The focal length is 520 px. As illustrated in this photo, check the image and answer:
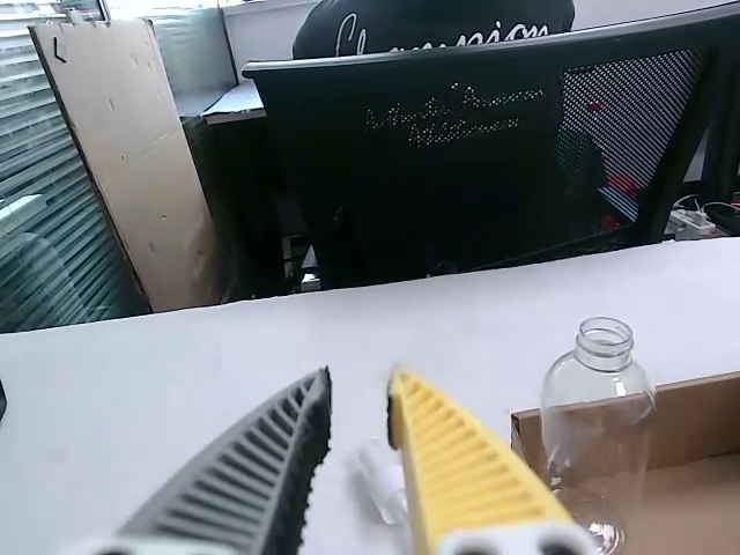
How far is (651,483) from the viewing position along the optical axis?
0.258 meters

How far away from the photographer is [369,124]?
0.534 metres

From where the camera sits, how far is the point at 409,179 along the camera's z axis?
0.589m

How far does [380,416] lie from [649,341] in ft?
0.622

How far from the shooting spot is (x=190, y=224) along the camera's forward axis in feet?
4.566

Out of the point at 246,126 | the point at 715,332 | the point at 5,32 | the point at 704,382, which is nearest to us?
the point at 704,382

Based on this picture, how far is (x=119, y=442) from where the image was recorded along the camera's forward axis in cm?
34.0

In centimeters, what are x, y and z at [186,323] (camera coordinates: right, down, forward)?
(-16.2, 3.8, 45.9)

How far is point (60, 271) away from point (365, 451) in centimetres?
97.0

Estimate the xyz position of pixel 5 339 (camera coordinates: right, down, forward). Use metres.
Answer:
(-0.332, 0.054, 0.474)

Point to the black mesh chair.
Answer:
[486,139]

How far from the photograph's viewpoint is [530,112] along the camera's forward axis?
20.47 inches

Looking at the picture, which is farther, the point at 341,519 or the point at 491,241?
the point at 491,241

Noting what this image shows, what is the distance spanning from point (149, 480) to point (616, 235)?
602mm

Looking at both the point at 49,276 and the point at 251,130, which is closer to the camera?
the point at 49,276

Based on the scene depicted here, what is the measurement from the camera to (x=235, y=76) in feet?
6.604

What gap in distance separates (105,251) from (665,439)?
1104 mm

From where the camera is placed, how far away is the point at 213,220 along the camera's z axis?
1557 millimetres
